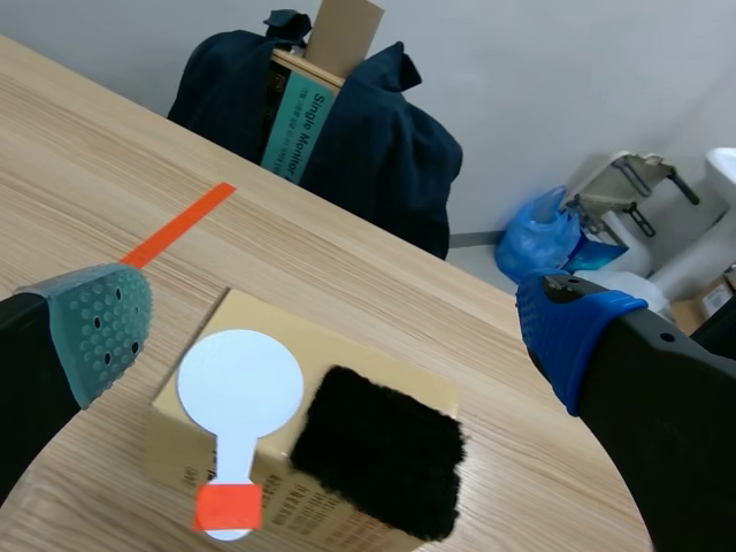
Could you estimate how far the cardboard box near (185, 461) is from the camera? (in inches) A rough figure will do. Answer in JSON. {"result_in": 10}
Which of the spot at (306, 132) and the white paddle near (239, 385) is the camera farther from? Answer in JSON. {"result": "spot at (306, 132)"}
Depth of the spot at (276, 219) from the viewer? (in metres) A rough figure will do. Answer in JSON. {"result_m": 0.53}
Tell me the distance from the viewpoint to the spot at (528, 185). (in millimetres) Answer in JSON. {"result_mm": 1916}
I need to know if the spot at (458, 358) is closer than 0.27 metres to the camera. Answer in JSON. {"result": false}
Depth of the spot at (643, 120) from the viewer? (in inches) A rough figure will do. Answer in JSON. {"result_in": 76}
